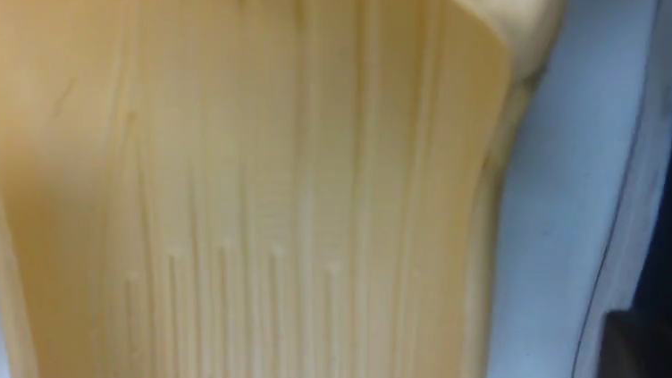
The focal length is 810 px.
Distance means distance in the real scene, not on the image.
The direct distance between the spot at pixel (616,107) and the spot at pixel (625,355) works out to 2.3 inches.
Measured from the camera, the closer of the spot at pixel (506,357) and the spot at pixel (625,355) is the spot at pixel (625,355).
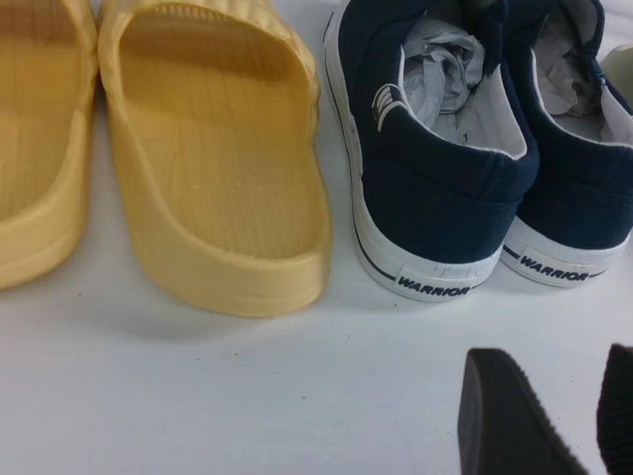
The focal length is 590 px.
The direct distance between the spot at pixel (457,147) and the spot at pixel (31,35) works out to 8.7 inches.
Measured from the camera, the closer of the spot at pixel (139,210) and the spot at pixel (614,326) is the spot at pixel (139,210).
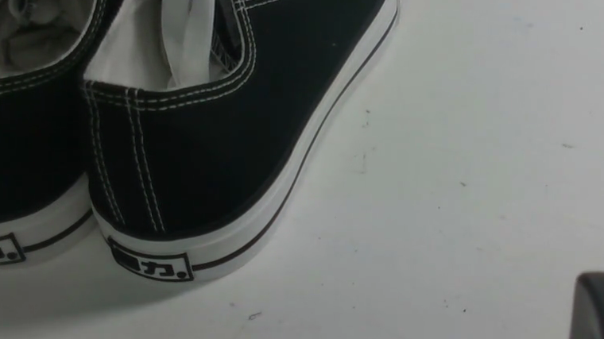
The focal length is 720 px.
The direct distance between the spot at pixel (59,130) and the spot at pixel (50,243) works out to 2.0 inches.
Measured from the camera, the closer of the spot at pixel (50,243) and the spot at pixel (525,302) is the spot at pixel (525,302).
